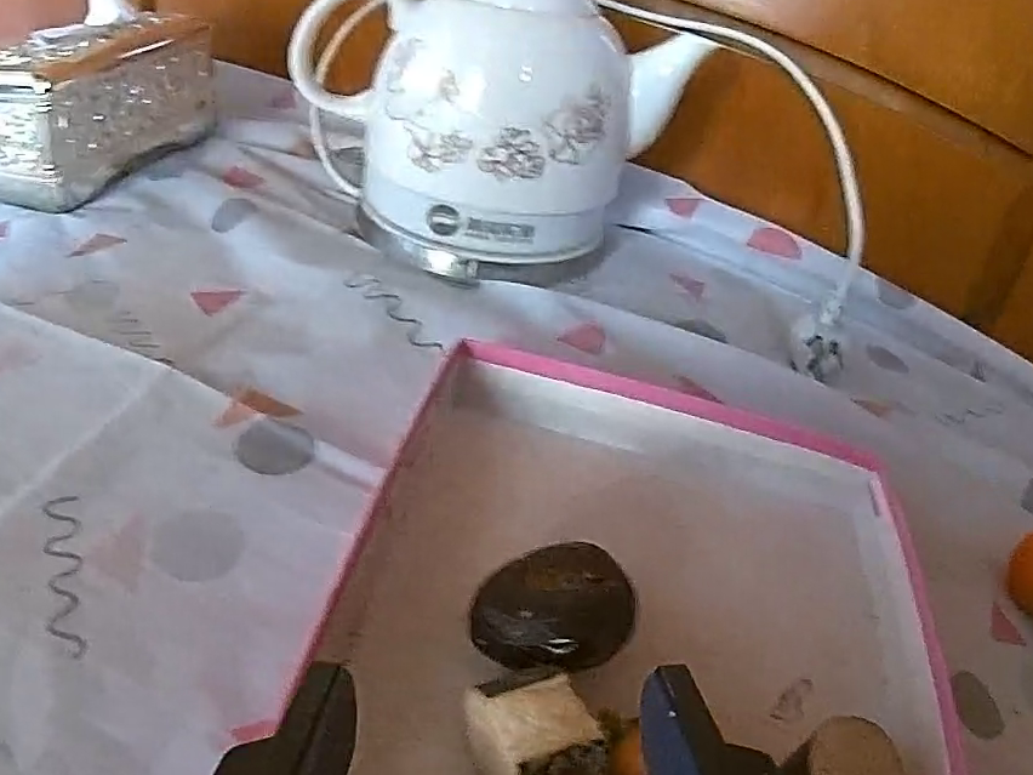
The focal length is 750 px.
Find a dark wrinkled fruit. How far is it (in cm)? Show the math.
Location: (558, 603)
Edge pixels: (472, 605), (635, 605)
Size in the image = 635 - 472 = 163 px
Real size ≈ 4.6 cm
Depth = focal length × real size / size in the image = 750 × 4.6 / 163 = 21.2 cm
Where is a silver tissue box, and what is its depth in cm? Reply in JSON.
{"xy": [52, 115], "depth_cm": 34.6}
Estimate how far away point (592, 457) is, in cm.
29.0
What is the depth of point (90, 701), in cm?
17.9
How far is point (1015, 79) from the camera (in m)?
0.345
